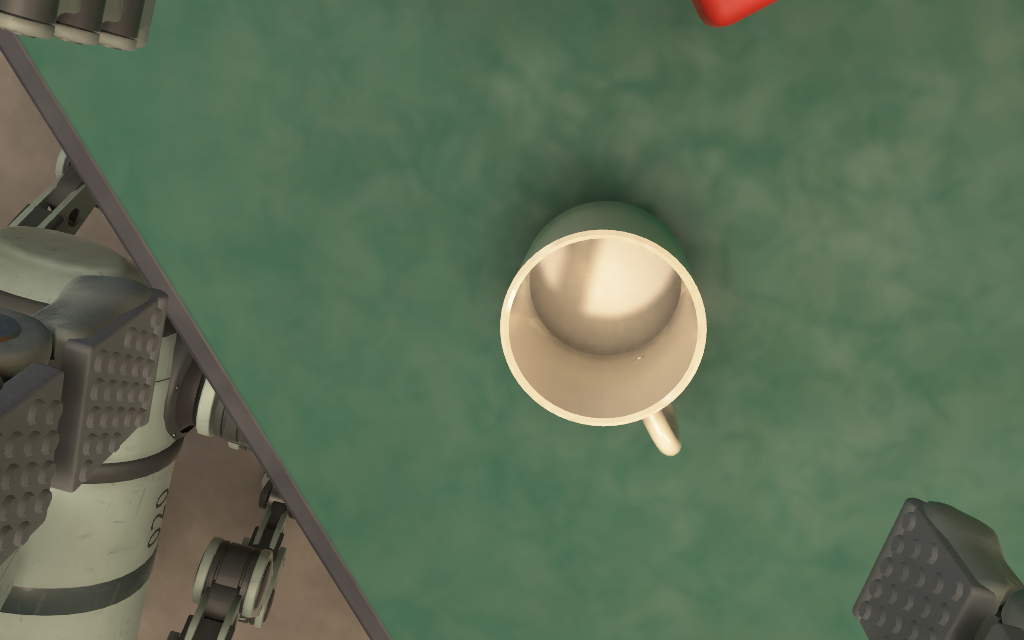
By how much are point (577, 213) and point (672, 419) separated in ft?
0.396

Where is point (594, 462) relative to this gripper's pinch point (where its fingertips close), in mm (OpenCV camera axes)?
(47, 64, 420)

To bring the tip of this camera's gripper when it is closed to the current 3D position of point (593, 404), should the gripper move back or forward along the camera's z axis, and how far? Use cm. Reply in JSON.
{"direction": "forward", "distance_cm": 32.5}

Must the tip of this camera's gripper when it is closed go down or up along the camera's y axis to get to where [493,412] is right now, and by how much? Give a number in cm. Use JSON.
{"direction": "down", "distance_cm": 3.4}

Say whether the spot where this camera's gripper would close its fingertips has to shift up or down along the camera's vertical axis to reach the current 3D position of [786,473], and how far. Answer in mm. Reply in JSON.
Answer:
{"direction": "down", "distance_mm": 68}

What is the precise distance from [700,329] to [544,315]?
0.398 ft

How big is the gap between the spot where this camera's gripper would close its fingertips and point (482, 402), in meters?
0.418

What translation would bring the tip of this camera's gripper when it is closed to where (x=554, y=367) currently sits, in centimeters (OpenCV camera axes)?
(2.0, 0.4, 35.3)

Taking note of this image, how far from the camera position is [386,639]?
619mm

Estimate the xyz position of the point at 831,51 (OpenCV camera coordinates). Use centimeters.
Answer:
(16.4, -13.8, 48.8)

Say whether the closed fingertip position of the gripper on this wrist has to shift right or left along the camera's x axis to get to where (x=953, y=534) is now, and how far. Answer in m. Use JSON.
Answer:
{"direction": "right", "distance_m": 0.061}

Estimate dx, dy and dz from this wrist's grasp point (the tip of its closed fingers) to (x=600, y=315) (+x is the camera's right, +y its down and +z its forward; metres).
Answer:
(0.048, -0.024, 0.387)

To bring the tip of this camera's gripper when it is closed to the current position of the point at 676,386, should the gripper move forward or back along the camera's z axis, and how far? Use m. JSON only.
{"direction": "forward", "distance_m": 0.300}

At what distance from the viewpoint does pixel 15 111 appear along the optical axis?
132.6 cm

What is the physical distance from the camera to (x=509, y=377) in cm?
55.8

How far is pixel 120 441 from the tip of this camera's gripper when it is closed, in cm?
6.0

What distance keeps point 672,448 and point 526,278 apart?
0.390 feet

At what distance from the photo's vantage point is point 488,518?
23.07 inches

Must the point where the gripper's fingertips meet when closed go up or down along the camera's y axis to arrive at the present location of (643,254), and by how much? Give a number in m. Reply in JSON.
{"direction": "up", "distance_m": 0.057}

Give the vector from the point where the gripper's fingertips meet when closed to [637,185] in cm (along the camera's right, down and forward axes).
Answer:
(6.6, -9.5, 37.0)
